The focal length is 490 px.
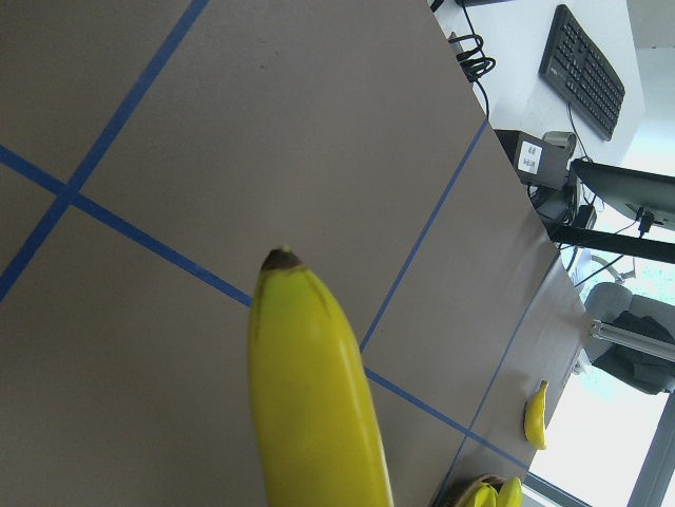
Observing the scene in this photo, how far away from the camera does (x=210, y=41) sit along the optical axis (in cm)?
40.6

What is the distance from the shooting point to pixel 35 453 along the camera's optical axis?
38.6 cm

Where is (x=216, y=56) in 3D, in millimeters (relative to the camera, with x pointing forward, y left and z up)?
(413, 102, 168)

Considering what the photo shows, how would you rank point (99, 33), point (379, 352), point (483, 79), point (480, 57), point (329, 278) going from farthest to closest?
point (483, 79)
point (480, 57)
point (379, 352)
point (329, 278)
point (99, 33)

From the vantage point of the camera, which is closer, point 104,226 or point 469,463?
point 104,226

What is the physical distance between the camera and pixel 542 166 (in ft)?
3.10

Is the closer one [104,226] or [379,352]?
[104,226]

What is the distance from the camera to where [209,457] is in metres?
0.51

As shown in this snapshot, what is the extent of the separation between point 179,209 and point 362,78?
24.7 cm

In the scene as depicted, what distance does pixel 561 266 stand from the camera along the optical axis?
3.360 ft

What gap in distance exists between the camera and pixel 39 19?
323 millimetres

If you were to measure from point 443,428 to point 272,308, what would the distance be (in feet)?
2.54

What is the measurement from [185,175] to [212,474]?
0.31 meters

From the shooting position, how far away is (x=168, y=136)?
1.313 ft

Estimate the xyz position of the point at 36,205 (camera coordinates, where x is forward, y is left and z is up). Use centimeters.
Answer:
(34.8, 21.4, 3.6)

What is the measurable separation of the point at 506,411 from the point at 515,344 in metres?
0.15

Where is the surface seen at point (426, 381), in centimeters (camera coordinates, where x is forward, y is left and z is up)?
(76.4, -13.9, -19.7)

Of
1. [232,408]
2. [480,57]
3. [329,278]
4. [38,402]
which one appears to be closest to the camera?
[38,402]

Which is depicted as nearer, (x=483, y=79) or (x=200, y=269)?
(x=200, y=269)

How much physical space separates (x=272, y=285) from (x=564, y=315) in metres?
1.10

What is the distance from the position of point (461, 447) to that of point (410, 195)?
1.721ft

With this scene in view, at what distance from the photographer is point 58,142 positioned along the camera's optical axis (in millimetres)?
348

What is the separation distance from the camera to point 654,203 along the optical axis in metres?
0.90
